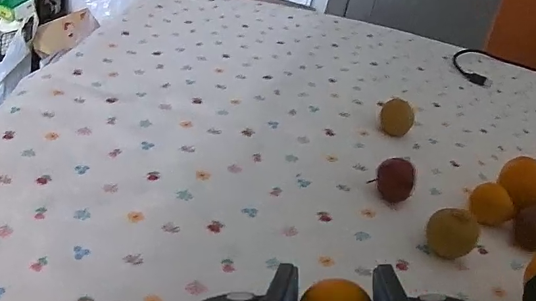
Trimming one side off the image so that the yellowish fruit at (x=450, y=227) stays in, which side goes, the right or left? left
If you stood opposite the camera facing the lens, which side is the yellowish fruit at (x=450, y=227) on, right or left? left
